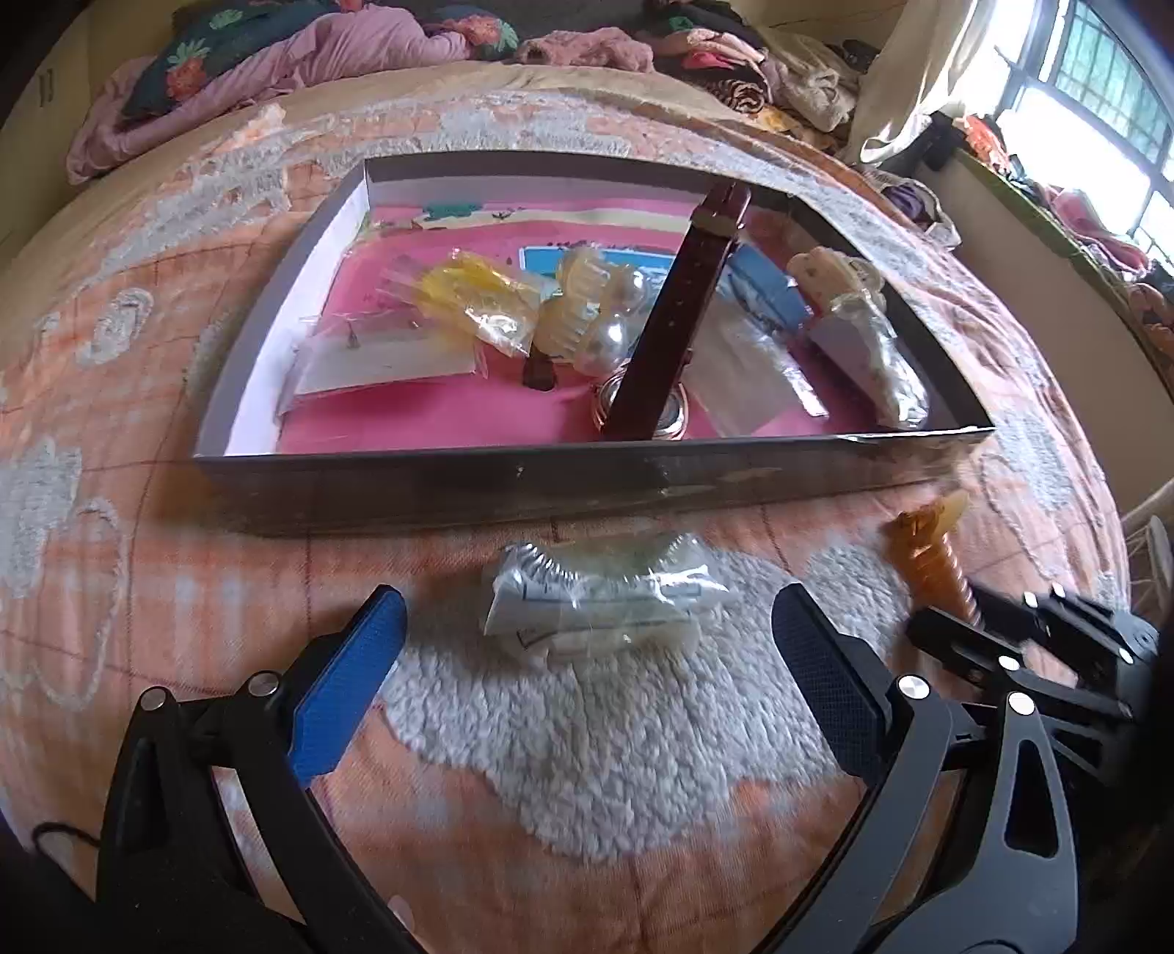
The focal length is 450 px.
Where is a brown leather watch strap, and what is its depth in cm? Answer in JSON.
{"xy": [658, 362], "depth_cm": 12.9}
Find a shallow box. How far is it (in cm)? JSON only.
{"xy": [352, 488], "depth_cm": 9.8}
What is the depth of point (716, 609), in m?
0.13
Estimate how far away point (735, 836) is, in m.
0.09
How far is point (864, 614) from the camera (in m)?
0.14
